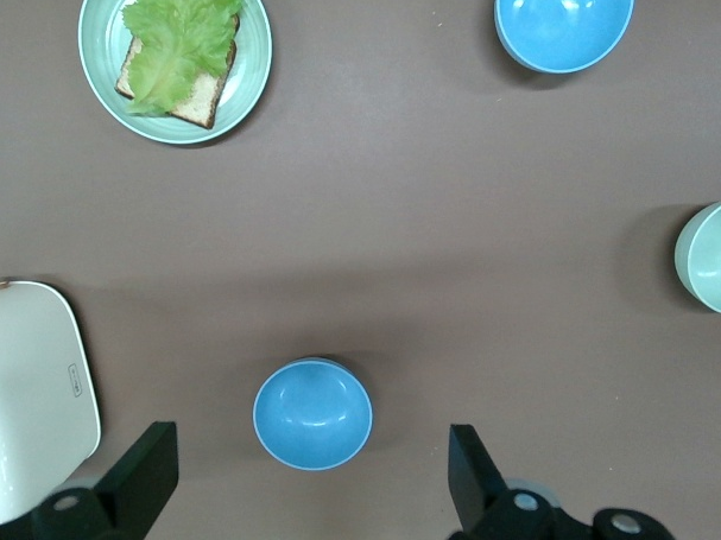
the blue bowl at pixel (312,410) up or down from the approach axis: Down
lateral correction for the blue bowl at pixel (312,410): Left
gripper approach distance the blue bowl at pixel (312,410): 15in
